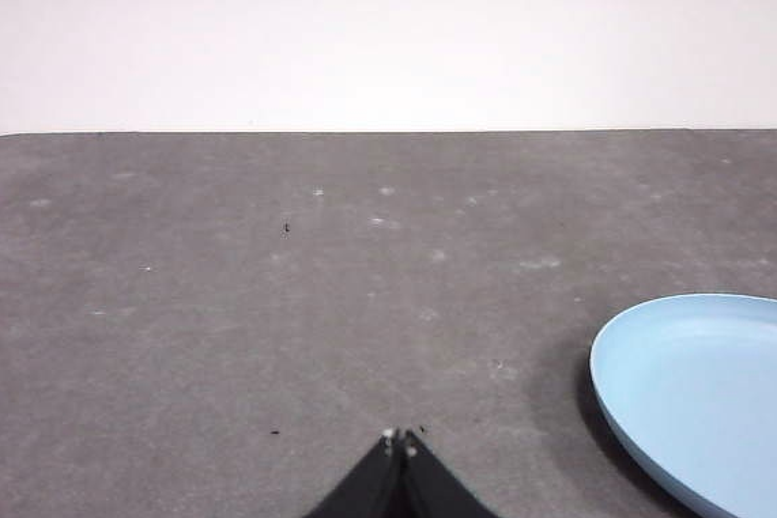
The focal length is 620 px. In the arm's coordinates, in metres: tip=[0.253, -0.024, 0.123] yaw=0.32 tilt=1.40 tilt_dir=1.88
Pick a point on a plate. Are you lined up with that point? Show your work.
Plate: at (723, 409)
Where the gripper would land, going straight down: below the picture
Offset right in the picture ≈ 0.172 m
Offset up in the picture ≈ 0.156 m
Picture right, in the arm's axes = (cos(yaw), sin(yaw)) = (cos(0.32), sin(0.32)) = (0.949, 0.315)
Picture up, in the arm's axes = (-sin(yaw), cos(yaw)) = (-0.315, 0.949)
Move = offset right · picture right + offset up · picture up = 0.172 · (0.949, 0.315) + 0.156 · (-0.315, 0.949) = (0.114, 0.202) m
Goal = tip + move = (0.253, -0.024) + (0.114, 0.202) = (0.367, 0.178) m
Distance to move = √(0.114² + 0.202²) = 0.232 m
Lined up (within 0.02 m)? 0.232 ≥ 0.02, so no
